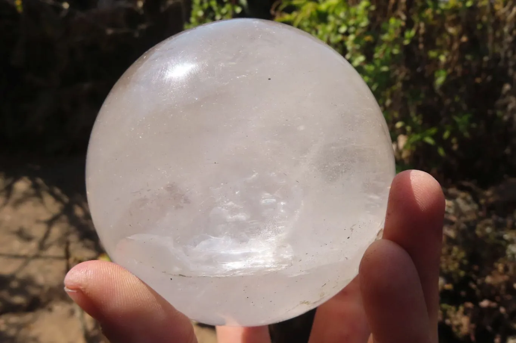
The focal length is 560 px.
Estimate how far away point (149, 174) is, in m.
0.161
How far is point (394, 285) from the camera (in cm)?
15.8
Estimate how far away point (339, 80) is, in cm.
17.1
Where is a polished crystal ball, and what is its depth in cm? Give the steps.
Position in the image: (241, 172)
Endpoints: (202, 27), (278, 320)
Size in the image = √((278 − 202)² + (320 − 27)²) = 303 px
True size ≈ 8.9 cm
Distance = focal length × true size / size in the image = 560 × 8.9 / 303 = 16.4 cm
